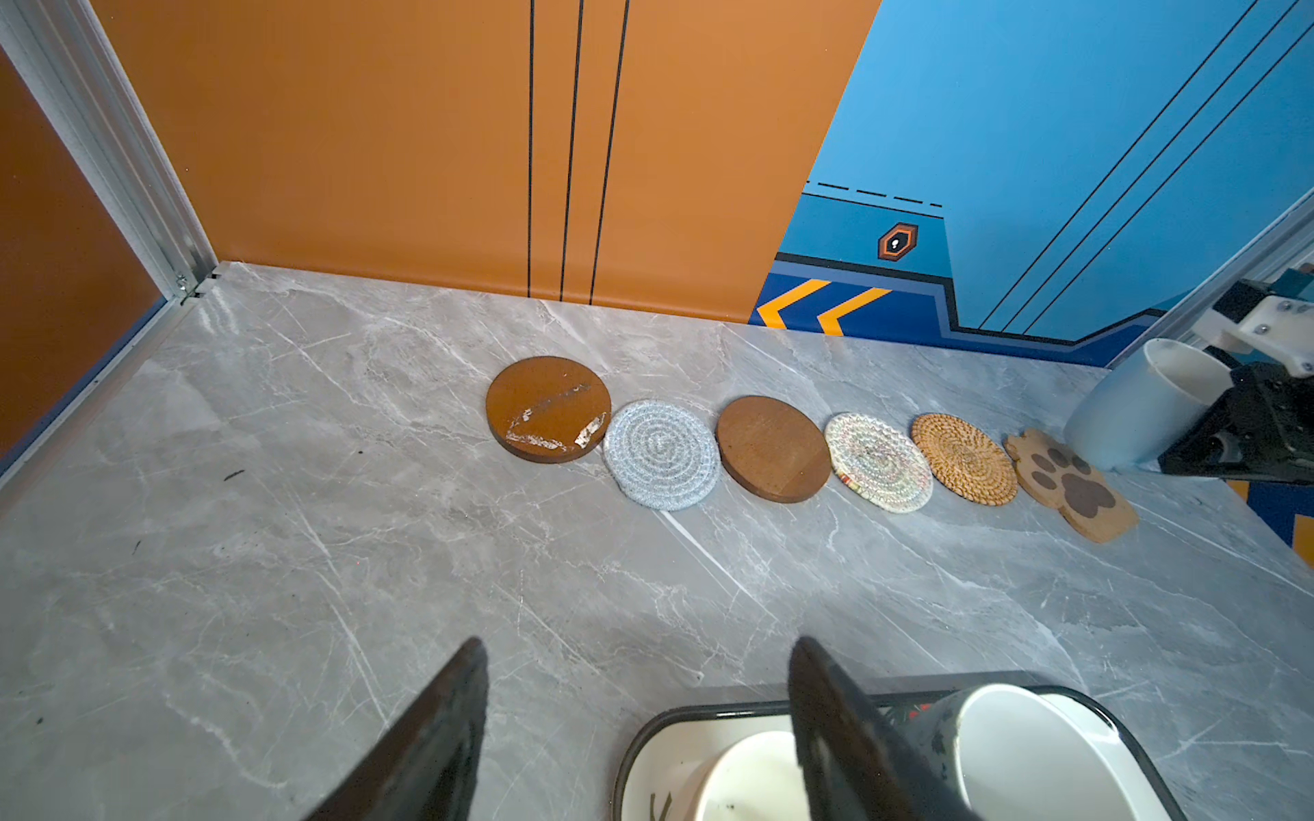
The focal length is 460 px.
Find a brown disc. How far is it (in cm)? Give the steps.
Position in the image: (549, 400)
Edge pixels: (486, 409), (610, 409)
Size in pixels = 610 - 486 = 124 px
True size ~ 10.6 cm
Distance from the camera = focal length * true size / size in pixels = 460 * 10.6 / 124 = 39.3 cm
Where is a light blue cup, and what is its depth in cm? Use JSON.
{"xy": [1156, 395], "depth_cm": 41.9}
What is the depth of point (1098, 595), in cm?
39.9
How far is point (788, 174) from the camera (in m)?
0.464
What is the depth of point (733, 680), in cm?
30.2
